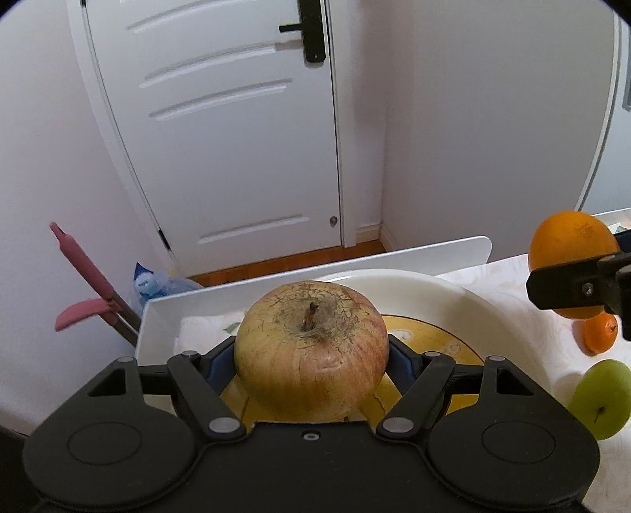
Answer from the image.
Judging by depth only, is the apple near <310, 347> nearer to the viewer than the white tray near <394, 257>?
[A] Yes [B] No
[A]
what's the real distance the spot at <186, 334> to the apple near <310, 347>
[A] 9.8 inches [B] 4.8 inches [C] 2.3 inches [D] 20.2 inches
[B]
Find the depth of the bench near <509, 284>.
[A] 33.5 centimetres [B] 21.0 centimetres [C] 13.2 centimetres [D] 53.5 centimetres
[B]
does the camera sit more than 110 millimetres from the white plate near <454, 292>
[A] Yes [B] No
[A]
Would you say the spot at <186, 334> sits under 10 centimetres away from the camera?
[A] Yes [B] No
[B]
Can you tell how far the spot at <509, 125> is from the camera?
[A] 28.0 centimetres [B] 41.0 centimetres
[B]
